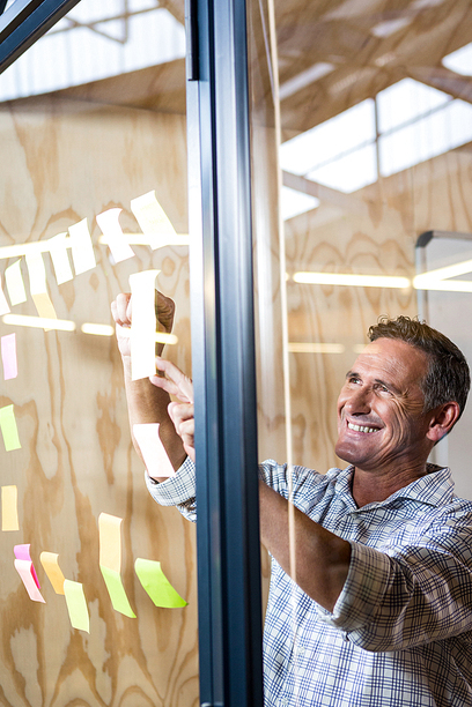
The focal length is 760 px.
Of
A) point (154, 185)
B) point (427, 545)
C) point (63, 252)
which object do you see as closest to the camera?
point (427, 545)

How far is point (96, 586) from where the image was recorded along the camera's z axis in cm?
130

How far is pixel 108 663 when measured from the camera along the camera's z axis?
129 centimetres

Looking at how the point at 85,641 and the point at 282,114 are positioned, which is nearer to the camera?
the point at 282,114

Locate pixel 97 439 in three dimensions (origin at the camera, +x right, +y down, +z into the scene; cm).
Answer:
(-24, 15, 130)

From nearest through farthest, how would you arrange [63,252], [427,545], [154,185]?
[427,545] → [154,185] → [63,252]

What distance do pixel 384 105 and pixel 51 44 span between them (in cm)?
77

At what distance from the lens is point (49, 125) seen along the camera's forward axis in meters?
1.47

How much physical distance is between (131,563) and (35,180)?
0.78 m

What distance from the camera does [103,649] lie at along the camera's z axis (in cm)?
129

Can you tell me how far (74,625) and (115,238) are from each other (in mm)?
690

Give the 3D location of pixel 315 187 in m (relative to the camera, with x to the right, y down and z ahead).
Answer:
(0.11, -0.22, 1.01)

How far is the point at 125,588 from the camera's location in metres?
1.23

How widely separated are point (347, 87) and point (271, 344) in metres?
0.38

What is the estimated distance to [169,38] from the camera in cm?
115

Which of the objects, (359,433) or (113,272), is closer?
(359,433)

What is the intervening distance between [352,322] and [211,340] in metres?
0.19

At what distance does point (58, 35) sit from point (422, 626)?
122cm

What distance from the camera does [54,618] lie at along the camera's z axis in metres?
1.43

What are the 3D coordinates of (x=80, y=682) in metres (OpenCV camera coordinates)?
(-0.28, 0.58, 1.36)

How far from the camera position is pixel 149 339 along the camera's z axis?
3.77ft

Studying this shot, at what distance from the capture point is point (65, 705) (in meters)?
1.42
